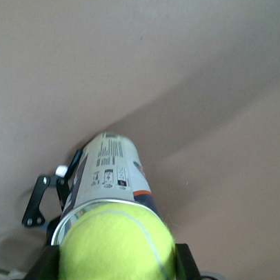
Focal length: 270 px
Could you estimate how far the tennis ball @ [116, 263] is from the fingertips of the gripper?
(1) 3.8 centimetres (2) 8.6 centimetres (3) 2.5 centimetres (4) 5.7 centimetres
1
